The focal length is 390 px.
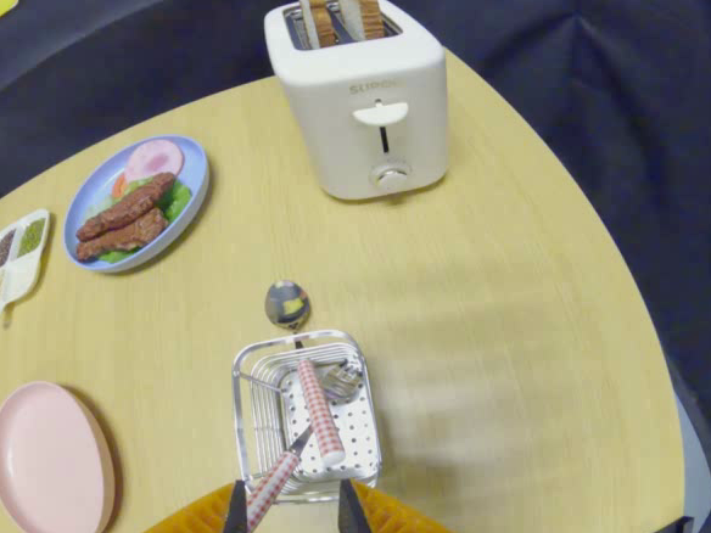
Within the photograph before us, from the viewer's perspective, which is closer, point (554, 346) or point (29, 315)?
point (554, 346)

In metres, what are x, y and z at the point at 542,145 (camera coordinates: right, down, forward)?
(0.210, -0.160, 0.383)

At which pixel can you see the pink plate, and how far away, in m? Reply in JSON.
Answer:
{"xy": [50, 466], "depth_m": 0.259}

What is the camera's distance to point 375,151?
0.978 feet

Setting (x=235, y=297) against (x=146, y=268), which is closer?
(x=235, y=297)

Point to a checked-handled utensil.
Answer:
[275, 481]

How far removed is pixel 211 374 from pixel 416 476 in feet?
0.640

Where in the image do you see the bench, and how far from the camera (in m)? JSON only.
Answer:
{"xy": [486, 360], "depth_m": 0.286}

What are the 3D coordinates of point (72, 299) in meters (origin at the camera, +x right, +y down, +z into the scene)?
(-0.319, 0.033, 0.362)

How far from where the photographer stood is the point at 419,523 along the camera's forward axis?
94mm

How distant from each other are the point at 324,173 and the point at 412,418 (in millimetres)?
239

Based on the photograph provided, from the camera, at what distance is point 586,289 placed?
30.3cm

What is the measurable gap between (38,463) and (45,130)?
0.662m

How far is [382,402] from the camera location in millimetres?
279

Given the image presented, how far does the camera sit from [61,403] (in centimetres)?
28.9

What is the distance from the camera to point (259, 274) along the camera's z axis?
0.346 m

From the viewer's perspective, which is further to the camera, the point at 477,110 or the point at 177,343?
the point at 477,110

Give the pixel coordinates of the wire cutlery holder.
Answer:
(296, 415)

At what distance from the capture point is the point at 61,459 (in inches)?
10.36

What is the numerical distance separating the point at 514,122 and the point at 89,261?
0.515 meters

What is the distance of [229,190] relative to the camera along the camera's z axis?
40.2cm
